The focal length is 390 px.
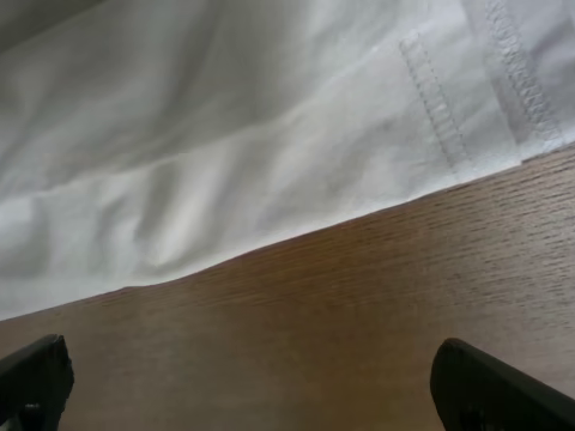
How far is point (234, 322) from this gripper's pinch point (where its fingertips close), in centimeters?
11.6

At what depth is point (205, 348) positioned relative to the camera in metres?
0.218

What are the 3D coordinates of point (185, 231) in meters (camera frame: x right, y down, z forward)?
(-0.049, 0.008, 0.180)

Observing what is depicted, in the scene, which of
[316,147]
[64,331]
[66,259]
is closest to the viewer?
[316,147]

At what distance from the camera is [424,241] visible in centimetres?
17.2

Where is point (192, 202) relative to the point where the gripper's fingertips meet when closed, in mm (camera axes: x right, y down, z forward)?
(-34, -40, 78)

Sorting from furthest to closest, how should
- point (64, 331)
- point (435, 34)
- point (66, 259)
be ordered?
1. point (64, 331)
2. point (66, 259)
3. point (435, 34)

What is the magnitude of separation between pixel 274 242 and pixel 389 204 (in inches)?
2.08

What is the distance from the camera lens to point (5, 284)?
210 mm

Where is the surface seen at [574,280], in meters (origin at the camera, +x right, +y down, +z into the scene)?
(0.120, 0.028, 0.175)

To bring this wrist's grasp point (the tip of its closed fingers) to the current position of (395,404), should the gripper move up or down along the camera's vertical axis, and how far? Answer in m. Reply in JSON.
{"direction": "down", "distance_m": 0.071}

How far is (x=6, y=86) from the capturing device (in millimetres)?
153

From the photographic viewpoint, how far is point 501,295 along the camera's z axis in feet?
0.595

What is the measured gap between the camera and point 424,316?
0.629 feet

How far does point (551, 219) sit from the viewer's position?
0.162 meters

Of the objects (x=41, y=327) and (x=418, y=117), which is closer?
(x=418, y=117)

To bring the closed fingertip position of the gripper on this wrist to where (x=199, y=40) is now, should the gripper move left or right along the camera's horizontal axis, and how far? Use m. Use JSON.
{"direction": "left", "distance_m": 0.023}

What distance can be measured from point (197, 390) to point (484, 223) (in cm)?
18.7

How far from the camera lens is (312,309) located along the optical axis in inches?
7.71

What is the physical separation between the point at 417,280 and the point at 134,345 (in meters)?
0.162

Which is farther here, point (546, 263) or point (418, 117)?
point (546, 263)

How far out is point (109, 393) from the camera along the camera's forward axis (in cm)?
24.9

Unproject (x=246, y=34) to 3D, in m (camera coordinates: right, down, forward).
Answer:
(-0.015, -0.065, 0.137)

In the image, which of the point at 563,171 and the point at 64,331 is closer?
the point at 563,171

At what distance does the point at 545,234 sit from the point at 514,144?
0.141 ft

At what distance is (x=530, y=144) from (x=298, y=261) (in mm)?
101

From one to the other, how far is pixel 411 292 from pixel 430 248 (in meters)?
0.025
